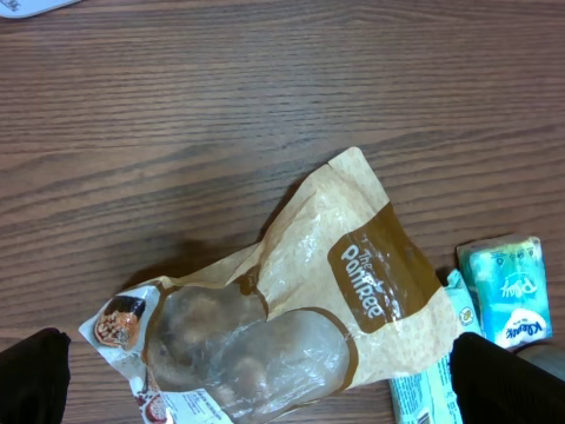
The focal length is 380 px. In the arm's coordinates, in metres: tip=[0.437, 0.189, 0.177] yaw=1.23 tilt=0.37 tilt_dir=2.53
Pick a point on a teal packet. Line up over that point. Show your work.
Teal packet: pixel (425, 399)
Going straight down, the gripper lands at: (242, 241)
Offset right in the picture ≈ 0.130 m
Offset up in the picture ≈ -0.111 m
Picture right, in the arm's axes = (cos(yaw), sin(yaw)) = (cos(1.23), sin(1.23)) = (0.334, 0.942)
Picture up, in the arm's axes = (-sin(yaw), cos(yaw)) = (-0.942, 0.334)
Move = offset right × picture right + offset up × picture up = 0.130 × (0.334, 0.942) + (-0.111) × (-0.942, 0.334) = (0.148, 0.085) m
New position = tip + move = (0.437, 0.189) + (0.148, 0.085) = (0.585, 0.274) m
Distance to move = √(0.148² + 0.085²) = 0.171 m
Lined up already (within 0.02 m)? 0.171 ≥ 0.02, so no
